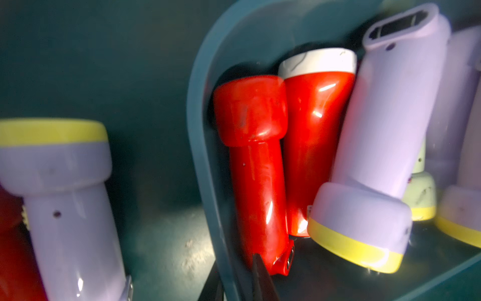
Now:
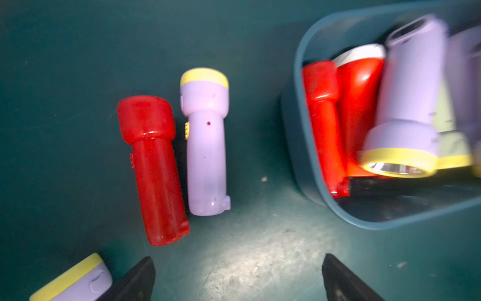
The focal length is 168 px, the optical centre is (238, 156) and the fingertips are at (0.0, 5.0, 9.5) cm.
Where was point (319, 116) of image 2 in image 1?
[250, 164]
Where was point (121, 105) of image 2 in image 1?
out of view
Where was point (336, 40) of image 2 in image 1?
[288, 29]
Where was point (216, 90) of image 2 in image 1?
[64, 156]
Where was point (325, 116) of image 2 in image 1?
[260, 163]
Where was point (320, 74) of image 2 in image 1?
[252, 100]
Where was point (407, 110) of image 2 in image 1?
[375, 173]
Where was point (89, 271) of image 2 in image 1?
out of view
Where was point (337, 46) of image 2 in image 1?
[291, 38]
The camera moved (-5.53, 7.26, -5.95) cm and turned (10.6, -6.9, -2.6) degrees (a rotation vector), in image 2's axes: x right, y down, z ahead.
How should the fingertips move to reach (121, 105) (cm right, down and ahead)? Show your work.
In image 1: out of view, so can't triangulate
Estimated depth ≈ 14.2 cm
Right of the camera ≈ -9.9 cm
Down from the camera ≈ -4.0 cm
Offset = (right, down, depth) - fingertips = (-9.9, -4.0, 14.2) - (0.0, 5.0, 9.5) = (-9.9, -9.0, 4.7) cm
Is that point where the fingertips would close? no
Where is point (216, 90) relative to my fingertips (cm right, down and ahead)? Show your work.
In image 1: (64, 156)
Lens distortion: small
With the camera's turn undone = (64, 156) rotated by (-10.6, 6.9, 2.6) degrees = (99, 179)
Disparity in x = 99 - 216 = -117 px
Pixels from centre = 99 - 238 = -139 px
Depth = (focal length · move right - pixels from centre · move ahead) / disparity = (168 · (-5.53) - (-139) · (-5.95)) / (-117) = (-929.04 - 827.05) / (-117) = -1756.09 / (-117) = 15.0 cm
Right of the camera ≈ -1.9 cm
Down from the camera ≈ -5.5 cm
Offset = (right, down, depth) - fingertips = (-1.9, -5.5, 15.0) - (0.0, 5.0, 9.5) = (-1.9, -10.5, 5.5) cm
Is that point where the fingertips would close? no
